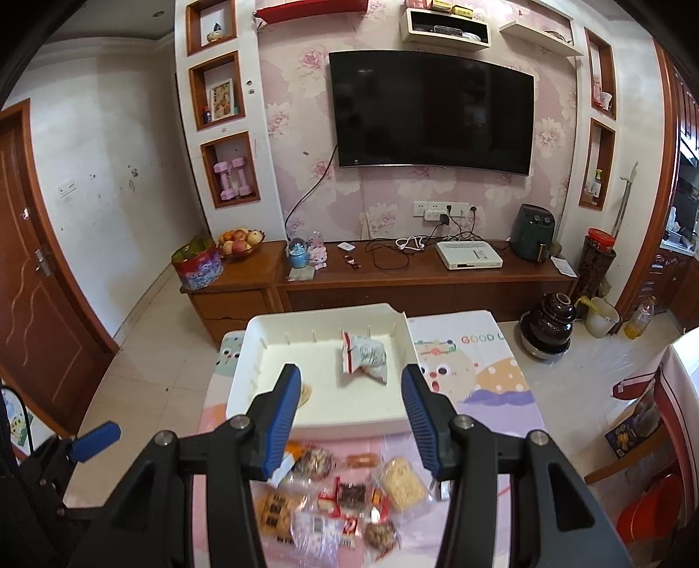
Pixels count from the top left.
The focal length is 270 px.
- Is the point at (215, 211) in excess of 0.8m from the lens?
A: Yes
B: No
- A
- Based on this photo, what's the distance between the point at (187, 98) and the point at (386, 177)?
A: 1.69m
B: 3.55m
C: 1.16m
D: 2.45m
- C
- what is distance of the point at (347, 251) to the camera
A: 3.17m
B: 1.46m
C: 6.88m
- B
